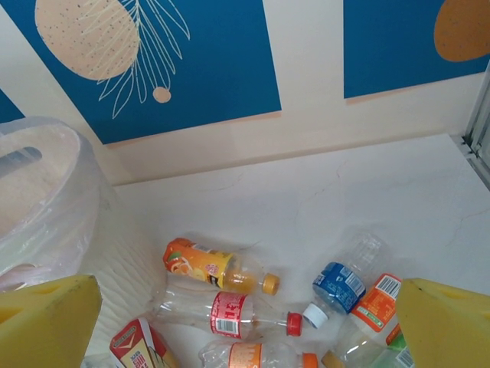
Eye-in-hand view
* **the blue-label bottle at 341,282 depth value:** 41.4 centimeters
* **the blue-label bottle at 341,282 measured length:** 15.9 centimeters
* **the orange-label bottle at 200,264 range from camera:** 49.6 centimeters
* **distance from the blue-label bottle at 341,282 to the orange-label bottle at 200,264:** 22.1 centimeters
